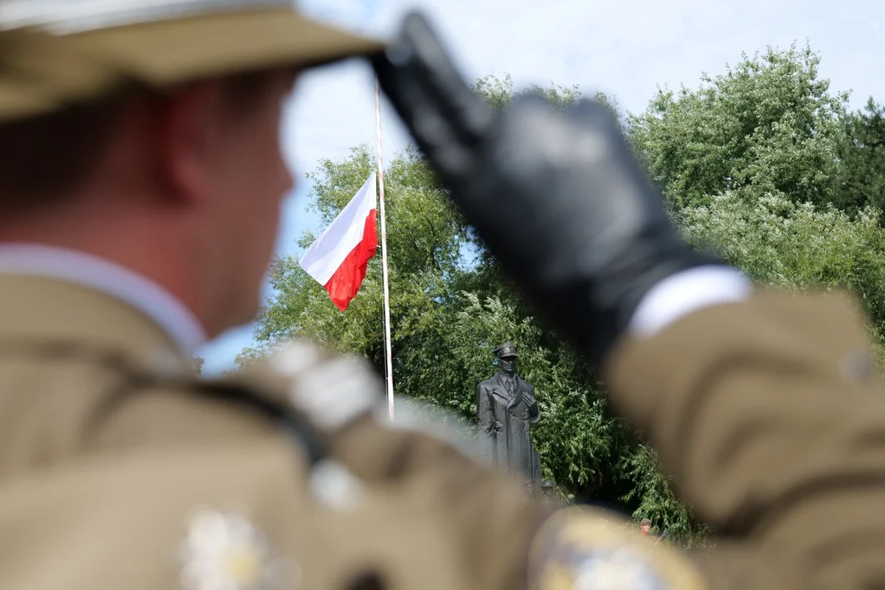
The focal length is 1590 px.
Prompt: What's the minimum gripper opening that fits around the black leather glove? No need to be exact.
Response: about 101 mm

